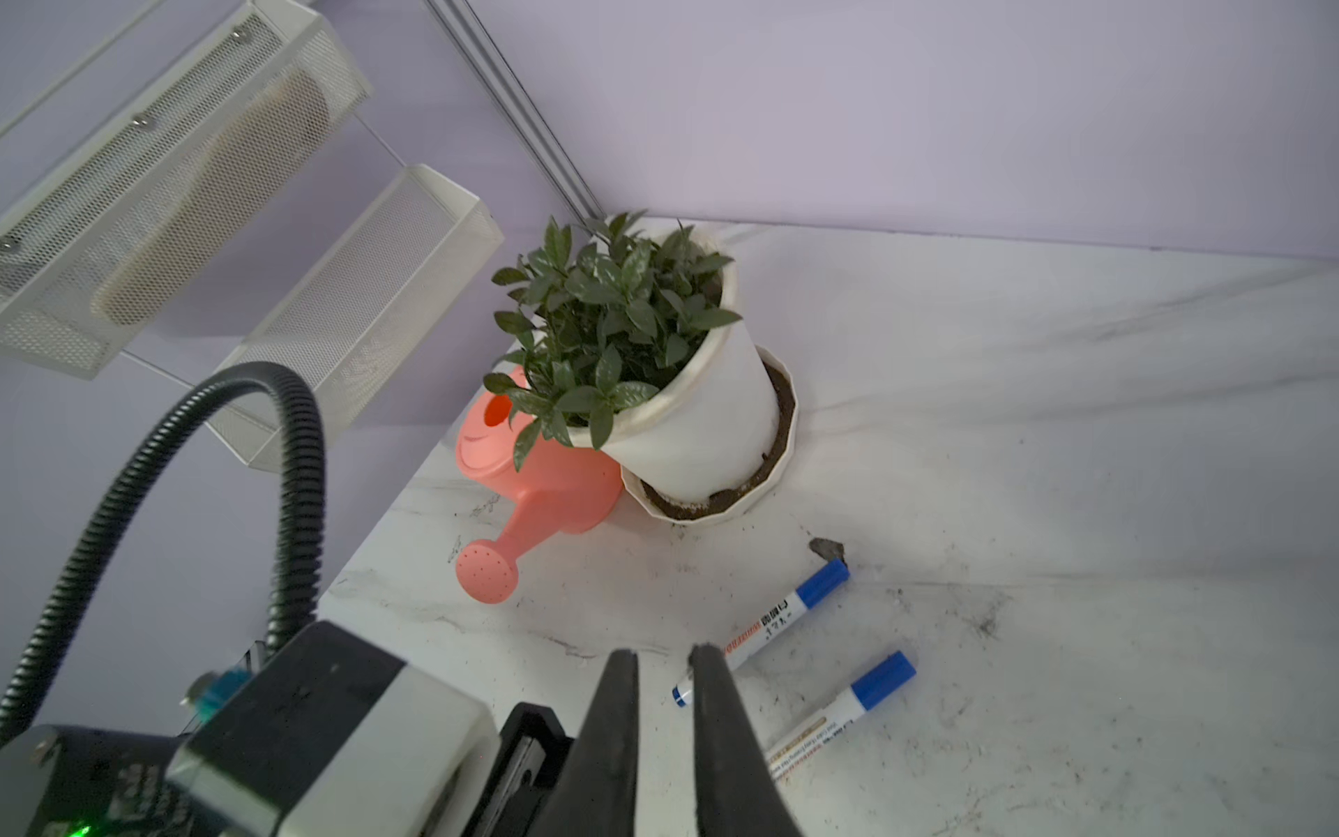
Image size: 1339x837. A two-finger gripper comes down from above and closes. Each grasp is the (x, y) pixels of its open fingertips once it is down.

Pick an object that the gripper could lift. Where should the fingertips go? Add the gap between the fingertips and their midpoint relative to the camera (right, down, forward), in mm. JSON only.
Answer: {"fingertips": [[836, 647], [916, 744]], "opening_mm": 55, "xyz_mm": [119, 148, 263]}

